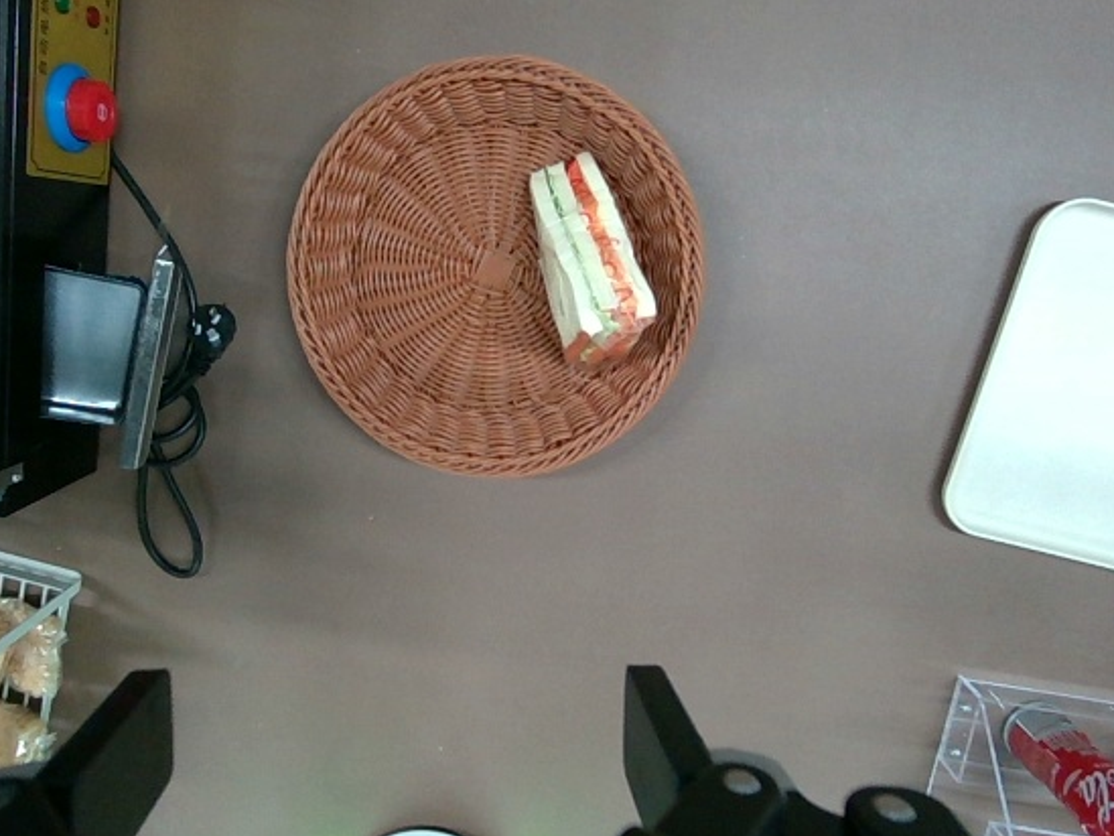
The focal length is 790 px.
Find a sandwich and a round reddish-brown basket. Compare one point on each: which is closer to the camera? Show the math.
Sandwich: pixel (589, 260), depth: about 50.1 cm
Round reddish-brown basket: pixel (425, 276), depth: about 59.0 cm
Comparison: 50.1 < 59.0
Answer: sandwich
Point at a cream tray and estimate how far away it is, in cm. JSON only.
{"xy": [1072, 394], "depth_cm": 59.3}
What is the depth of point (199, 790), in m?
0.683
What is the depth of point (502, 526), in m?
0.633
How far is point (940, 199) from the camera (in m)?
0.579
